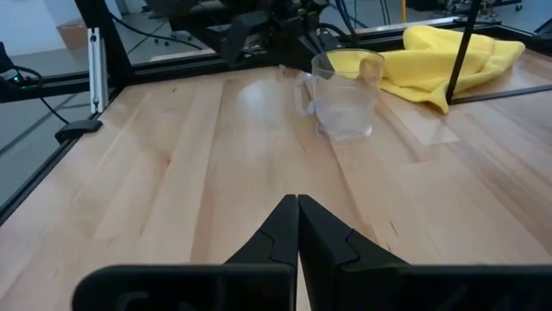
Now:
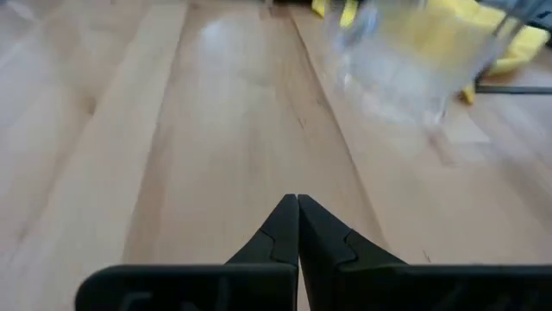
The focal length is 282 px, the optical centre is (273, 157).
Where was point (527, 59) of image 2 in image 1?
[501, 69]
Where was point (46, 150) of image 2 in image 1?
[146, 188]
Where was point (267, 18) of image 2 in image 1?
[282, 79]
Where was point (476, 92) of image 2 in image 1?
[450, 104]
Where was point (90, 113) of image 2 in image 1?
[167, 163]
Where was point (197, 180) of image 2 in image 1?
[234, 194]
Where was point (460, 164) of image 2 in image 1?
[428, 160]
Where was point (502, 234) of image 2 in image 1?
[456, 204]
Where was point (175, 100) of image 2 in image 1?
[218, 148]
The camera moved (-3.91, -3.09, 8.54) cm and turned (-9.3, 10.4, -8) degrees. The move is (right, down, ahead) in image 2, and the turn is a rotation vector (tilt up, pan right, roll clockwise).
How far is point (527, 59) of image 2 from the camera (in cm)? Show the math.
Match in image 1: (501, 69)
Lens distortion: small
Corrected for the turn = (501, 69) rotated by (9.3, -10.4, 8) degrees = (447, 58)
Parallax in x = 447 − 527 = -80 px
Pixels from centre = 447 − 273 = 174 px
Depth = (focal length × move right − pixels from centre × move ahead) / parallax = (282 × (-3.91) − 174 × 8.54) / (-80) = (-1102.62 − 1485.96) / (-80) = -2588.58 / (-80) = 32.4 cm
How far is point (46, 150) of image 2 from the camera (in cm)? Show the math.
Match in image 1: (146, 188)
Lens distortion: small
Corrected for the turn = (146, 188) rotated by (9.3, -10.4, 8) degrees = (78, 119)
Parallax in x = 78 − 46 = 32 px
Pixels from centre = 78 − 273 = -195 px
Depth = (focal length × move right − pixels from centre × move ahead) / parallax = (282 × (-3.91) − (-195) × 8.54) / 32 = (-1102.62 − (-1665.3)) / 32 = 562.68 / 32 = 17.6 cm
